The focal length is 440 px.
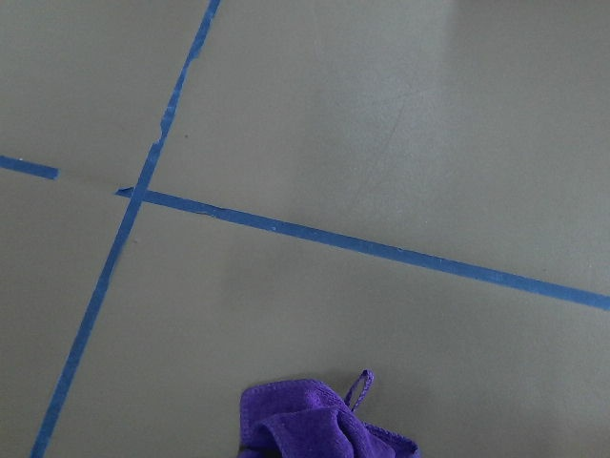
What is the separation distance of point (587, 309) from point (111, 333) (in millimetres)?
339

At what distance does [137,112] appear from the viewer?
14.56 inches

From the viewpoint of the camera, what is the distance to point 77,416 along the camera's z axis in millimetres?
303

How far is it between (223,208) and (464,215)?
18.4 cm

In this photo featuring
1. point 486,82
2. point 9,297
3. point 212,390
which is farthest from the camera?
point 486,82

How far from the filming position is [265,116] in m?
0.36

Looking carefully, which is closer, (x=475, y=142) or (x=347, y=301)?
(x=347, y=301)

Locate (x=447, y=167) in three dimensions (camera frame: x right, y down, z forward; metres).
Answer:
(0.110, -0.047, 0.344)

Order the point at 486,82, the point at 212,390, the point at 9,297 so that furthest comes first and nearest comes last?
the point at 486,82
the point at 9,297
the point at 212,390

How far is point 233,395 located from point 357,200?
167mm

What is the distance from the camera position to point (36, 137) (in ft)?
1.20

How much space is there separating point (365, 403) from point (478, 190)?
178mm

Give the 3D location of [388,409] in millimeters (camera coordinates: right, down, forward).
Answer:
(55, 122, 296)

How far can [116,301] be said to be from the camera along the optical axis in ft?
1.06

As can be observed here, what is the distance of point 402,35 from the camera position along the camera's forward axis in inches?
14.99

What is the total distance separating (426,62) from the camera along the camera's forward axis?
37.2cm

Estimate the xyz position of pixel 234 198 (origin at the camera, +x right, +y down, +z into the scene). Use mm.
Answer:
(-56, -22, 344)

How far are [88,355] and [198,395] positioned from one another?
8.6cm

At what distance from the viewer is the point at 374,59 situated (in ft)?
1.23

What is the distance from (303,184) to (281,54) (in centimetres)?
12.2

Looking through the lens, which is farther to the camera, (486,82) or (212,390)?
(486,82)

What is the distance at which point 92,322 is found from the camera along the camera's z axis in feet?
1.05

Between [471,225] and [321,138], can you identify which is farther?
[321,138]
